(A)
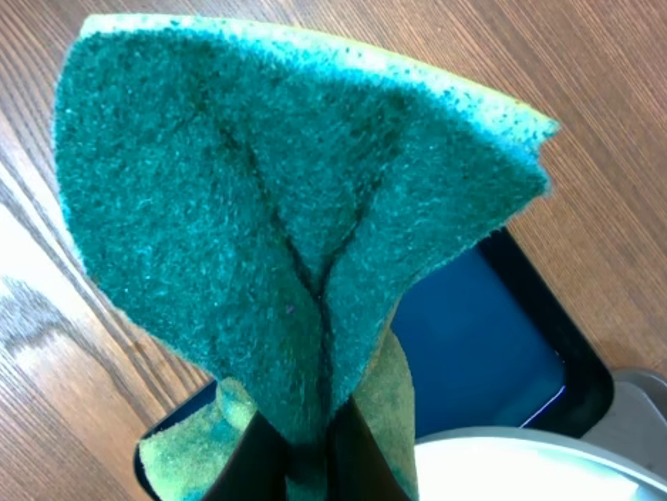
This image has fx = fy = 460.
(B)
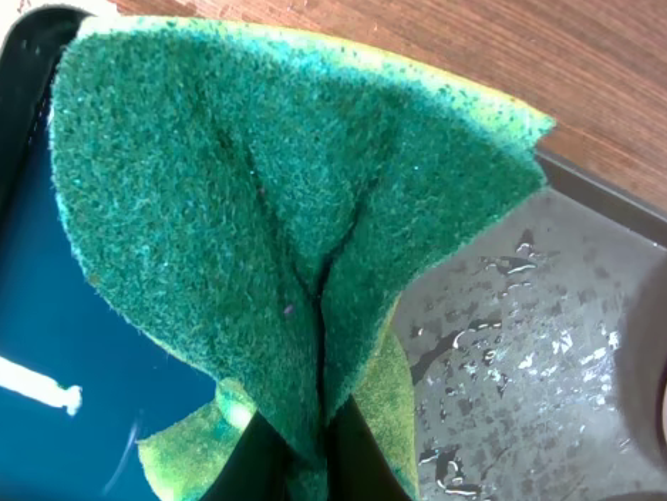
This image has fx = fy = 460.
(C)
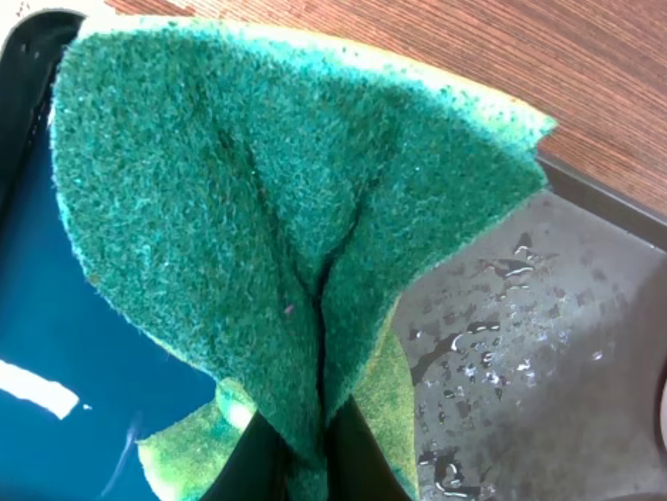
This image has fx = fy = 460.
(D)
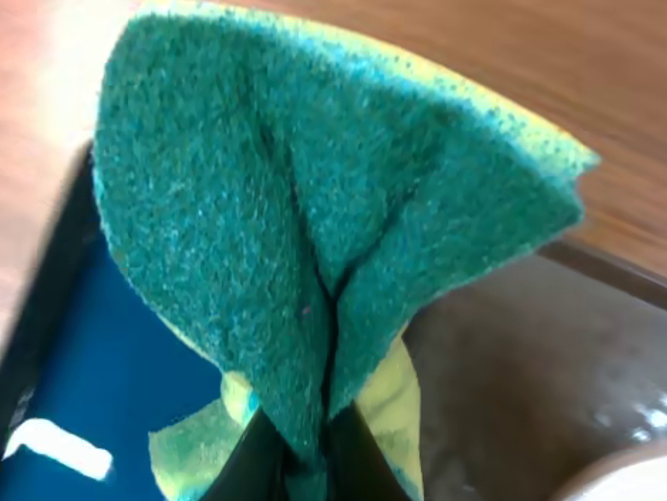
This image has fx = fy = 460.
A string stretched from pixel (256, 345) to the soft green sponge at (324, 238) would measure 0.02m.
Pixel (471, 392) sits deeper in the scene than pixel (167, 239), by 0.21m.
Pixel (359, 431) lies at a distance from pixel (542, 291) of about 0.24m.
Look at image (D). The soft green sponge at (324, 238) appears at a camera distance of 0.08m.
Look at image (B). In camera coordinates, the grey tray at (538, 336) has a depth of 0.29m.
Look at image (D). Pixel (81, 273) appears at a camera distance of 0.26m.
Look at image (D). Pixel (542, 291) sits 0.29m from the camera.
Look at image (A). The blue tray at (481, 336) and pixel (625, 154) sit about 0.18m from each other.
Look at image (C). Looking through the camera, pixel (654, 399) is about 0.32m away.
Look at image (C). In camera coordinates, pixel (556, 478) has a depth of 0.31m.
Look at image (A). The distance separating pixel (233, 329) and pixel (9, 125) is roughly 0.29m.
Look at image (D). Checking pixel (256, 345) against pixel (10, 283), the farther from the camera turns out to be pixel (10, 283).
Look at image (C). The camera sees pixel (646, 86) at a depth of 0.28m.
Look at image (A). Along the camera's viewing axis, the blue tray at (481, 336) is 0.33m out.
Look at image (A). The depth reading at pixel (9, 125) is 0.28m.
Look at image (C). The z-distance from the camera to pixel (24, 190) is 0.23m.
